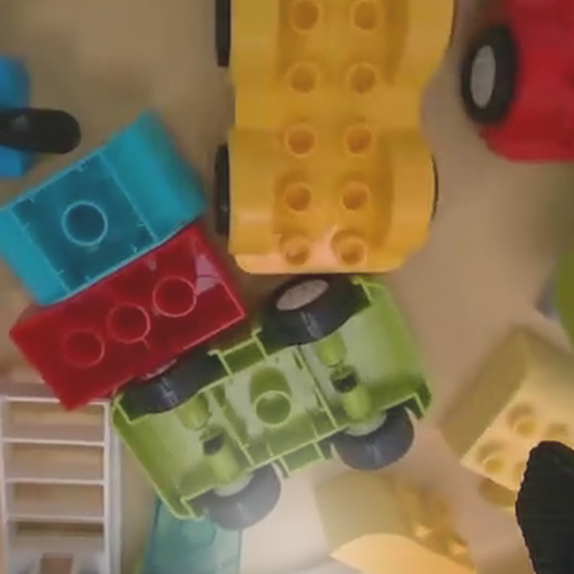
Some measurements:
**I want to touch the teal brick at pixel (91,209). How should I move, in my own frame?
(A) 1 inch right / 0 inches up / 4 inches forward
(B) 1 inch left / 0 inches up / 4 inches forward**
(B) 1 inch left / 0 inches up / 4 inches forward

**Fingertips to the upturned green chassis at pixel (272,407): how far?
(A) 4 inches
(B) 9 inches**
(A) 4 inches

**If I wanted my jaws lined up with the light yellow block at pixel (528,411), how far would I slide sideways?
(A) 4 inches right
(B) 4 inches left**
(A) 4 inches right

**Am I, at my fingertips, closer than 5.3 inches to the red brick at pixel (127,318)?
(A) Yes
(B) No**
(A) Yes

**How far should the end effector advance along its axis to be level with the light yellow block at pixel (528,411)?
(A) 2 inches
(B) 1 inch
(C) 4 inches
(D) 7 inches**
(C) 4 inches

